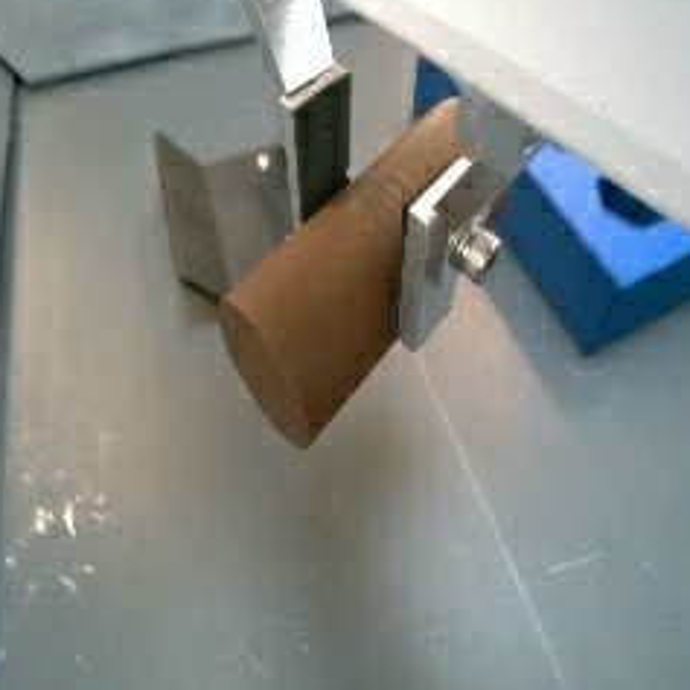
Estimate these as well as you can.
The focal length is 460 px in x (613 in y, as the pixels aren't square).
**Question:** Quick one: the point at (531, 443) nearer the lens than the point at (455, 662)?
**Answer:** No.

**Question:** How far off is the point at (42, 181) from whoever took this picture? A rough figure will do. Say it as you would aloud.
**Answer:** Thirty-seven centimetres.

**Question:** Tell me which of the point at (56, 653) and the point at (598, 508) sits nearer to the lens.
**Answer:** The point at (56, 653).

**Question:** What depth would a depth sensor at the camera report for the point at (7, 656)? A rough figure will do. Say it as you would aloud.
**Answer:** Twenty-one centimetres.

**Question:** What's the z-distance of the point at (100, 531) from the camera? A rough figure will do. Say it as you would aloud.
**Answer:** Twenty-three centimetres.

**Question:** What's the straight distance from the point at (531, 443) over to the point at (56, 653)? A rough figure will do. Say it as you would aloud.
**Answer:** Twenty-five centimetres.

